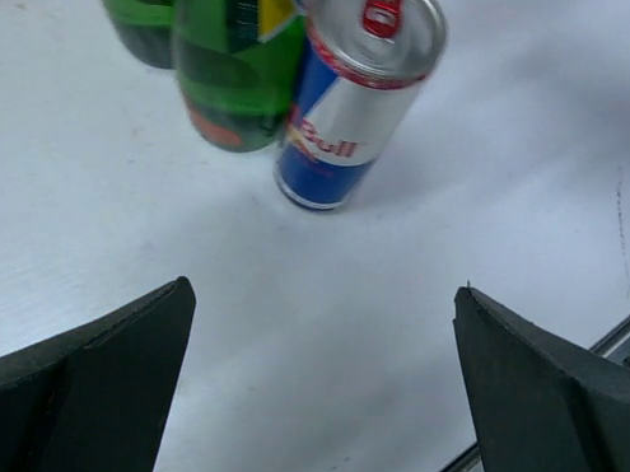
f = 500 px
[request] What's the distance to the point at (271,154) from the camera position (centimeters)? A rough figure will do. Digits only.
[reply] 30
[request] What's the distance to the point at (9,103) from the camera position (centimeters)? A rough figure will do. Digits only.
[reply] 28
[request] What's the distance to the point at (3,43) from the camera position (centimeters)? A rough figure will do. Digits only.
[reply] 29
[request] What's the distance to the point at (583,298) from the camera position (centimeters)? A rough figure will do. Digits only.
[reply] 31
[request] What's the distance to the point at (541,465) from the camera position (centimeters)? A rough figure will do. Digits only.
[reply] 8
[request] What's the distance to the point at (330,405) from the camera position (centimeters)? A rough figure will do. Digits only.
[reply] 26
